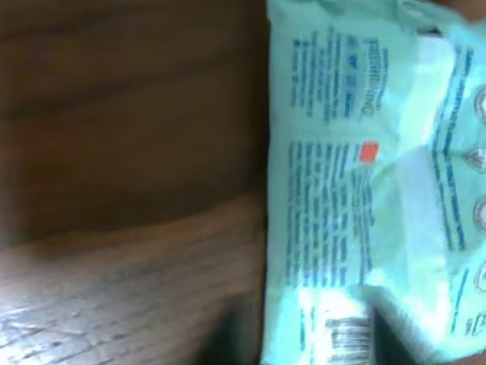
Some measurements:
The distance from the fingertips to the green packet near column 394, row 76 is 6.7 cm.
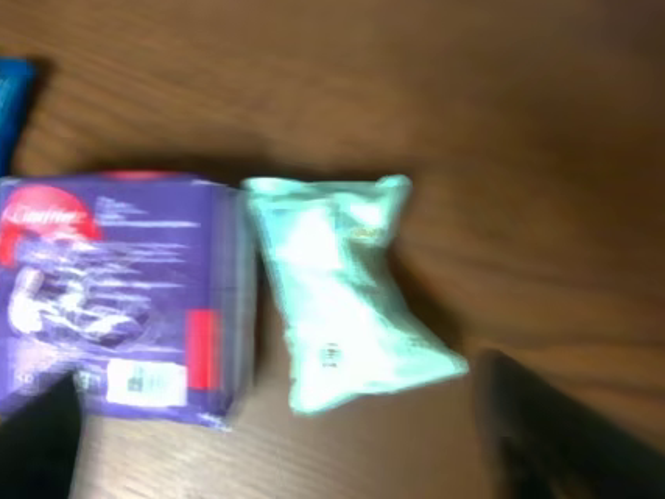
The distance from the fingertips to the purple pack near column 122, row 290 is 16.2 cm.
